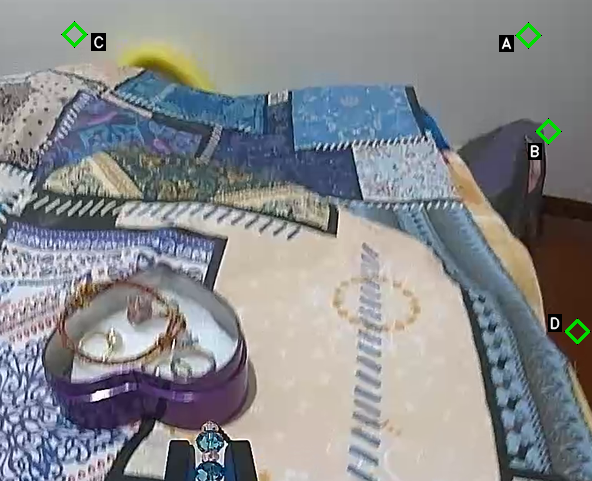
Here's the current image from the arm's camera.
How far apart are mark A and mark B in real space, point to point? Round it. Roughly 36 cm
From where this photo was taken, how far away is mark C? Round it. Roughly 131 cm
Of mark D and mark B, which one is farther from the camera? Mark B
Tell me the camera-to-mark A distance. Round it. Roughly 133 cm
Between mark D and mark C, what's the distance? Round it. Roughly 173 cm
